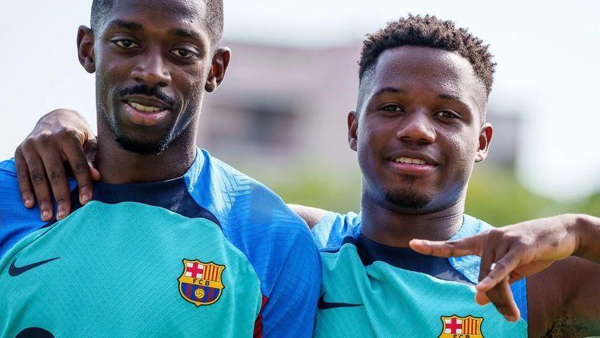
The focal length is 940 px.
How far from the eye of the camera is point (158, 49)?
3.21 m

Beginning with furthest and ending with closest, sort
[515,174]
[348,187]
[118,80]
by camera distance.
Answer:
[515,174] → [348,187] → [118,80]

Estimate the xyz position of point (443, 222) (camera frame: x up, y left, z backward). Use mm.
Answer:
(-206, -547, -3565)

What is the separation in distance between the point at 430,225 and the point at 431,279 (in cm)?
26

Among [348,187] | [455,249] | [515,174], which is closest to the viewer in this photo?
[455,249]

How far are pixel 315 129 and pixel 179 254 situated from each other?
3701 cm

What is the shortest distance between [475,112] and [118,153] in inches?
52.3

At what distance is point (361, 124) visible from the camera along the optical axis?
359cm

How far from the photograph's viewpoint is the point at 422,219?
3.54 metres

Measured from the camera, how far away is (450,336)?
323cm

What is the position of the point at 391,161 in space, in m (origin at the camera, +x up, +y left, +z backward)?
(0.03, -0.33, -3.43)

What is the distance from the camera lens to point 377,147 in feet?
11.3

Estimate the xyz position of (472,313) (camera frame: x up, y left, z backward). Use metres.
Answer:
(-0.51, -0.60, -3.27)

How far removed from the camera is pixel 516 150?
1635 inches

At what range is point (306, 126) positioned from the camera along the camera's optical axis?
133 ft

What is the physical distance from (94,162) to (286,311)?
91 centimetres

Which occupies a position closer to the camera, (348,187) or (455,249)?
(455,249)

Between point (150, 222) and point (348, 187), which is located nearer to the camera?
point (150, 222)

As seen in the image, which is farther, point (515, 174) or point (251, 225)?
point (515, 174)

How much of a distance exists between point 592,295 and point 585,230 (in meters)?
0.43

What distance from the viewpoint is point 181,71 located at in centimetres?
324

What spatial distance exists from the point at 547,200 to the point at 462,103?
998 inches

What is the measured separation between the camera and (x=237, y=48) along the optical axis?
40959 millimetres
